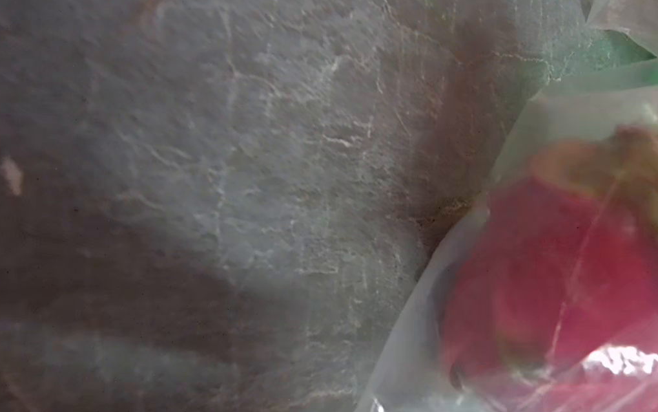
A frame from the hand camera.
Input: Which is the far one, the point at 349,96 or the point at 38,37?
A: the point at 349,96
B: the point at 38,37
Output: A
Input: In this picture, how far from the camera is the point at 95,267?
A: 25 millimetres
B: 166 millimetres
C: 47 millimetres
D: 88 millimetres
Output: D
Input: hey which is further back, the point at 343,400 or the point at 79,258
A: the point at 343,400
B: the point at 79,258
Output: A
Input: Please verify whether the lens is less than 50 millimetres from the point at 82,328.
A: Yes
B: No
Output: B
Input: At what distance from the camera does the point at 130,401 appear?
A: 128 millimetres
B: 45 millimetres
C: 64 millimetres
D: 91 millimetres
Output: D
